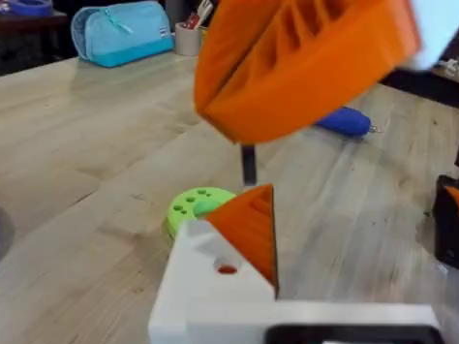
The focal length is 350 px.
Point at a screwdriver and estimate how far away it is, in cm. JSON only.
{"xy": [343, 122], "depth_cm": 61.7}
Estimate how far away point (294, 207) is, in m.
0.442
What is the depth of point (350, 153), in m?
0.582
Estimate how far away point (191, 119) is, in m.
0.578
